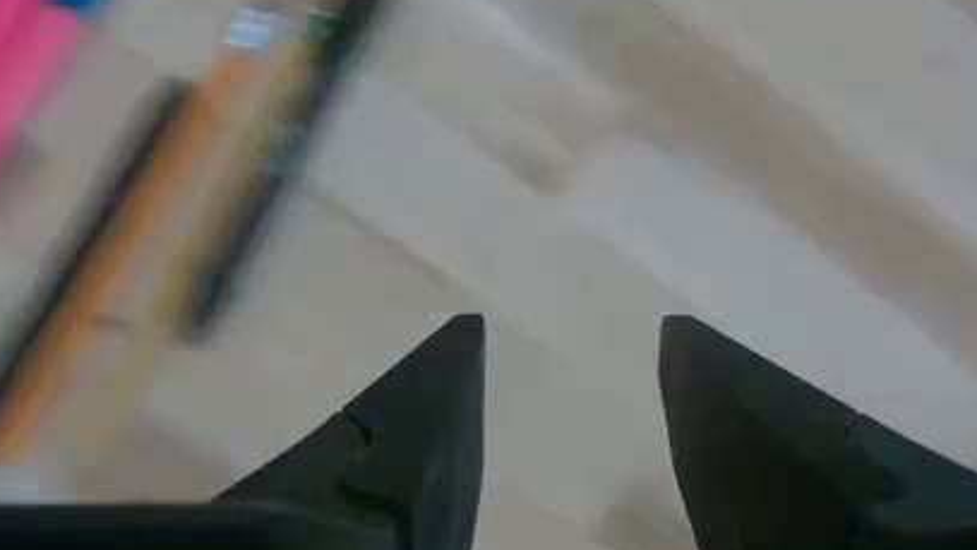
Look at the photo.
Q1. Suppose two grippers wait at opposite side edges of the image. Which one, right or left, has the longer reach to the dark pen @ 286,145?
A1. right

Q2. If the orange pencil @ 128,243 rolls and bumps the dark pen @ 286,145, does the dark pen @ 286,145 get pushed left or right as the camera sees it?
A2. right

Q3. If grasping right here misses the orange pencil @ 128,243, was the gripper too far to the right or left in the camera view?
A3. right

